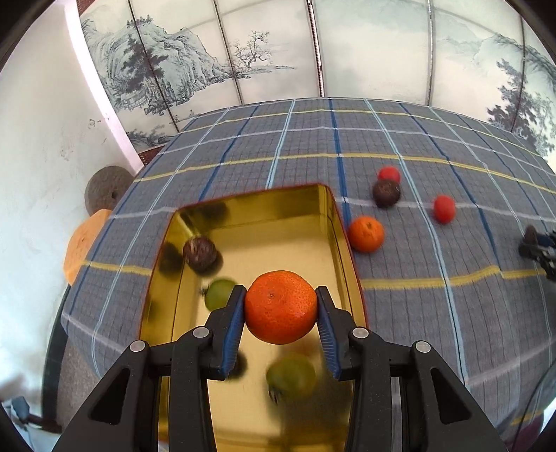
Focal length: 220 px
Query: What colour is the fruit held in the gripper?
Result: Orange
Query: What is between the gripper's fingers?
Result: An orange, round fruit
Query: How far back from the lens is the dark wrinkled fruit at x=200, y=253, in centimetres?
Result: about 21.5 cm
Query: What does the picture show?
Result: A black gripper holds an orange fruit over a wooden tray with a few fruits in it, on a table with a striped plaid cloth and more small fruits.
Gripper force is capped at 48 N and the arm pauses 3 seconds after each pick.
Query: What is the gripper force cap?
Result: The gripper force is capped at 48 N.
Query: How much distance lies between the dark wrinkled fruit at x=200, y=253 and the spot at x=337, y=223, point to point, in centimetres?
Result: about 14.0 cm
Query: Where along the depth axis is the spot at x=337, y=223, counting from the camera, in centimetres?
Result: about 19.1 cm
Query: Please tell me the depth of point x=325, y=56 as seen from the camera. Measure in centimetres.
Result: about 66.0 cm
